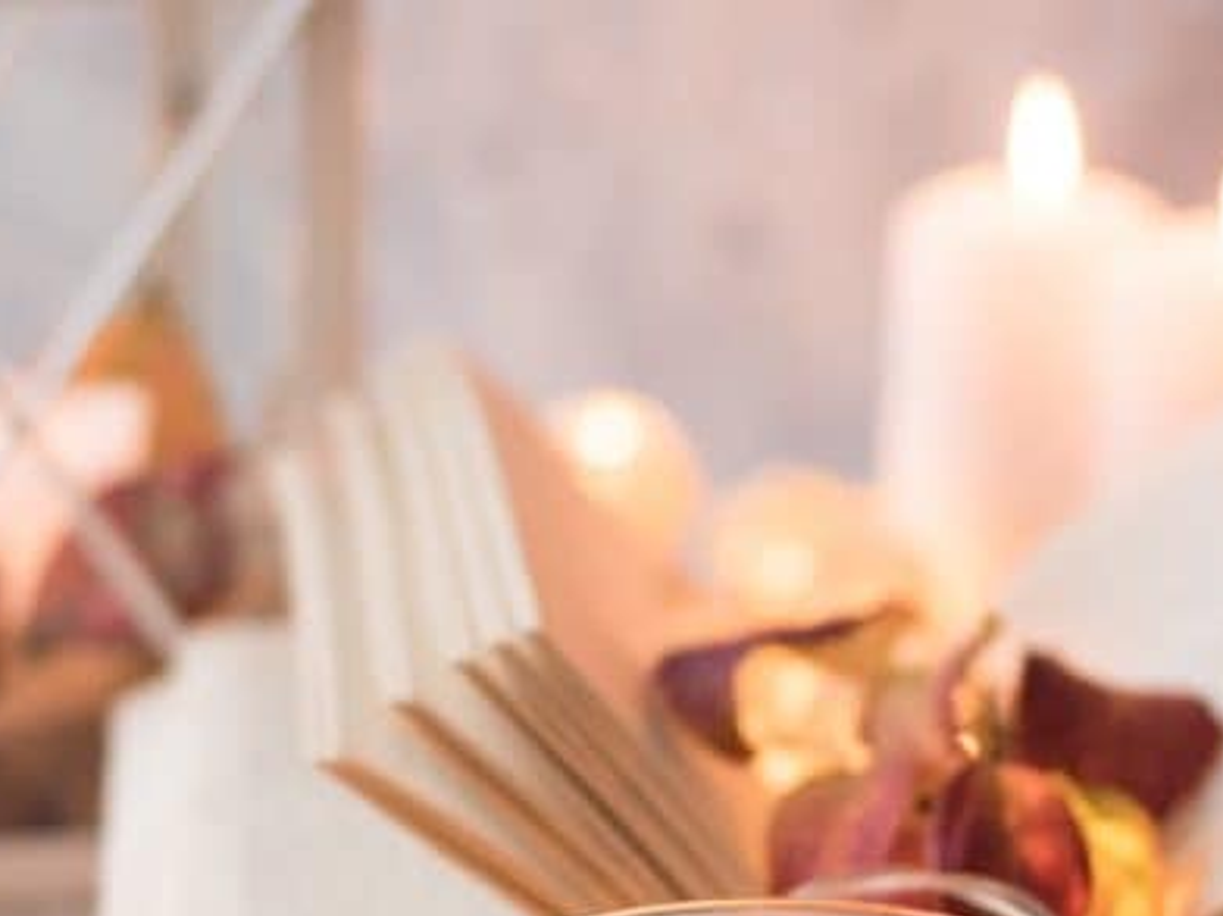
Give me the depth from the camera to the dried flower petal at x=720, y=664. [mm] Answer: 711 millimeters
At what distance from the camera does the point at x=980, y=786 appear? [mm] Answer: 672 millimeters
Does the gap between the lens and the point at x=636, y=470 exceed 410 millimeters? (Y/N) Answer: Y
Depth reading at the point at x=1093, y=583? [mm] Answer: 784 millimeters
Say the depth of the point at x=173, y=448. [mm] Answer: 855 millimeters
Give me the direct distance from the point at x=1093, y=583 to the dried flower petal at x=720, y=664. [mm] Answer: 99 millimeters
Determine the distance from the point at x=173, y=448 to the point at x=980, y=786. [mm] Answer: 233 millimeters
